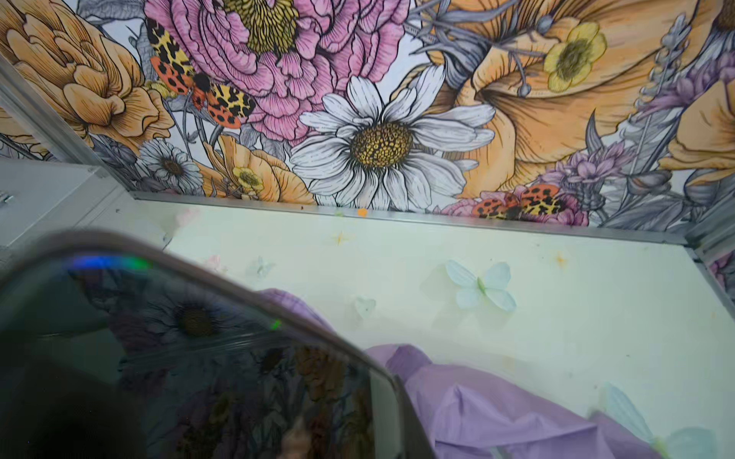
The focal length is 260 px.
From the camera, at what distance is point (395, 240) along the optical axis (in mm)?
470

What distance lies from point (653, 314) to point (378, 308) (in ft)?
1.325

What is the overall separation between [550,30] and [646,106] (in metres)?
0.167

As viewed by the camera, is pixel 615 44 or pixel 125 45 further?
pixel 125 45

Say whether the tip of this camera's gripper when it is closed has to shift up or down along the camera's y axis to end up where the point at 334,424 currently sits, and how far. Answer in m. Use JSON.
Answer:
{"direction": "down", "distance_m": 0.107}

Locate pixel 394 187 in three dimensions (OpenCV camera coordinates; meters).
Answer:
(0.064, -0.093, 0.492)

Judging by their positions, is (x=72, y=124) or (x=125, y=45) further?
(x=72, y=124)

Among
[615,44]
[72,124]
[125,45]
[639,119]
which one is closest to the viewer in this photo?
[615,44]

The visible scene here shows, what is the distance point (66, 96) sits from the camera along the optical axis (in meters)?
0.450

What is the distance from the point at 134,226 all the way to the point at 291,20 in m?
0.387

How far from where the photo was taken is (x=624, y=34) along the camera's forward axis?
0.280 meters

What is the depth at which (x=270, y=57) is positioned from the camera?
0.351 meters

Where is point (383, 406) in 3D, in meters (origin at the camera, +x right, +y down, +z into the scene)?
(0.008, 0.052, 0.086)

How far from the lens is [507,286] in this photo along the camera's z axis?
1.349 ft

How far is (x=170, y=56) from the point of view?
0.371 metres

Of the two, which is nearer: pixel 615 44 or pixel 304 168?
pixel 615 44

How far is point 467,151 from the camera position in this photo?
0.411 metres

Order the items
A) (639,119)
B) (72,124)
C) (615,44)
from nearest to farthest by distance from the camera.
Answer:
(615,44)
(639,119)
(72,124)

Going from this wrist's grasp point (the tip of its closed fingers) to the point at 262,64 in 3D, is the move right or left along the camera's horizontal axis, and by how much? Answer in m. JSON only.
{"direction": "left", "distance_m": 0.139}

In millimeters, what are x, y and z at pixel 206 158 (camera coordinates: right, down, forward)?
(-307, -149, 510)

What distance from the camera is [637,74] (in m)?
0.303

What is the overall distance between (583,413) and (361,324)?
0.952 ft

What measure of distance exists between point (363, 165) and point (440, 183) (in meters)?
0.144

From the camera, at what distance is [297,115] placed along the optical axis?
1.340ft

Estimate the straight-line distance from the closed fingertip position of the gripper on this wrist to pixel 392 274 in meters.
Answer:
0.343

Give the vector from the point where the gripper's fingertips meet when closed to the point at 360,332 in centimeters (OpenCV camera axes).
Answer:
(-0.2, 7.8, 28.6)

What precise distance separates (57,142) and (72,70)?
16.2 cm
